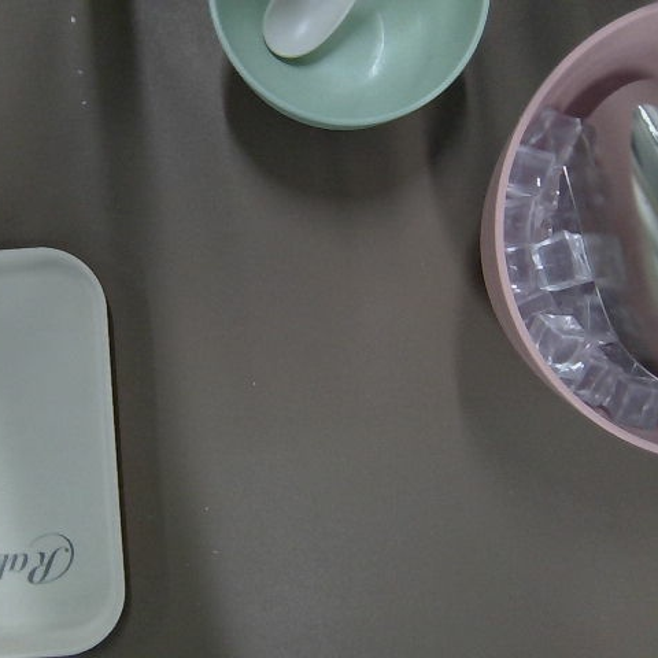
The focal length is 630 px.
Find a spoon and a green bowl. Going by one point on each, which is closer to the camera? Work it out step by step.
Spoon: pixel (639, 177), depth ≈ 29.3 cm
Green bowl: pixel (398, 51), depth ≈ 34.6 cm
Compare the depths: 29.3 < 34.6
Closer: spoon
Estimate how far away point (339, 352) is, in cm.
35.7
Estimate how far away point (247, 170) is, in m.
0.356
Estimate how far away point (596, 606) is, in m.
0.359
